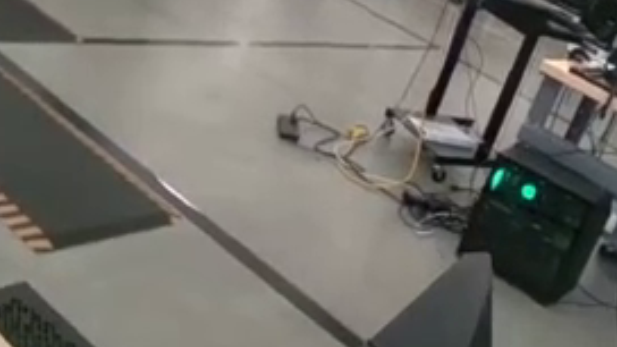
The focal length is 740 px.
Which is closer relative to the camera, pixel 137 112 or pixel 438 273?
pixel 438 273

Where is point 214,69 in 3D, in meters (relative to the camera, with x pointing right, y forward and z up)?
(-0.493, 4.293, 0.578)

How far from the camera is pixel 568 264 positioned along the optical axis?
2964 millimetres

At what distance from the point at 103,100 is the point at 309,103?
1157 millimetres

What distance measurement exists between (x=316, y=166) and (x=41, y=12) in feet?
5.971

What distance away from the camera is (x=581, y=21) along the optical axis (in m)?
2.974

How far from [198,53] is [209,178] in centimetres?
149.8

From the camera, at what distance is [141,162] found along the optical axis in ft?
10.323

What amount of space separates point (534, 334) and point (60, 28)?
2894mm

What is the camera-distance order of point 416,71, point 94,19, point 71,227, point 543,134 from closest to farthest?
point 71,227 → point 543,134 → point 94,19 → point 416,71

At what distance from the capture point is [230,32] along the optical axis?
4.995m

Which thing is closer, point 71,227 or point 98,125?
point 71,227

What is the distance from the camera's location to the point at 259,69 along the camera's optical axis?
4.525 m

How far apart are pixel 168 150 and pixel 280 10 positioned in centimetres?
273.5

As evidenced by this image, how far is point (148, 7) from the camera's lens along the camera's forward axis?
4.929 m

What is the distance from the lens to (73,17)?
14.465ft

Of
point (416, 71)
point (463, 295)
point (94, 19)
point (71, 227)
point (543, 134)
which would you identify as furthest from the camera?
point (416, 71)

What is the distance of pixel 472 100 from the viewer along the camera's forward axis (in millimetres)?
4590

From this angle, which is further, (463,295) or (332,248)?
(332,248)

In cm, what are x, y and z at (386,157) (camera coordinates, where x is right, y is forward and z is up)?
(41.6, 388.5, 8.3)

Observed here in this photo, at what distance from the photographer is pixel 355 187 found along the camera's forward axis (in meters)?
3.475

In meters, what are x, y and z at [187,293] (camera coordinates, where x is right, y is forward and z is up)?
(-0.361, 2.457, -0.375)

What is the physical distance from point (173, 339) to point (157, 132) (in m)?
1.379
